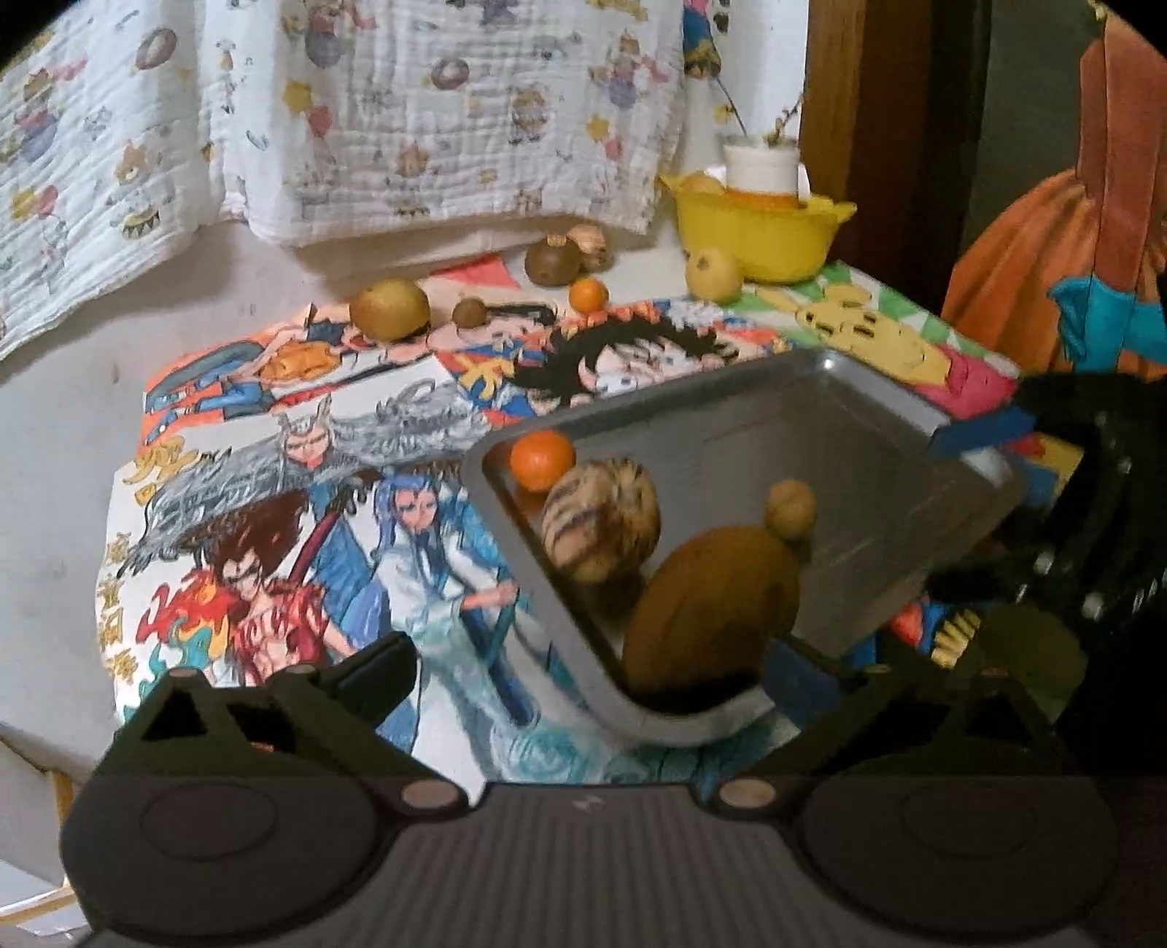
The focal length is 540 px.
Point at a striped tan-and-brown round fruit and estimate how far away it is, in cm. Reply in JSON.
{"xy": [602, 515], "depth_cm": 20.6}
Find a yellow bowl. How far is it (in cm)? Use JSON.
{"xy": [775, 245], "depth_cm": 47.8}
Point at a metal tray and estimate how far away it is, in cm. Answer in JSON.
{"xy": [812, 416], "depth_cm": 33.6}
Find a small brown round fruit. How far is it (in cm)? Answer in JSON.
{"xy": [553, 261], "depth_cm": 48.2}
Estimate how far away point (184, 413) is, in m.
0.321
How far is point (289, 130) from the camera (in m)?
0.277
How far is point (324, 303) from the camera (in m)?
0.442
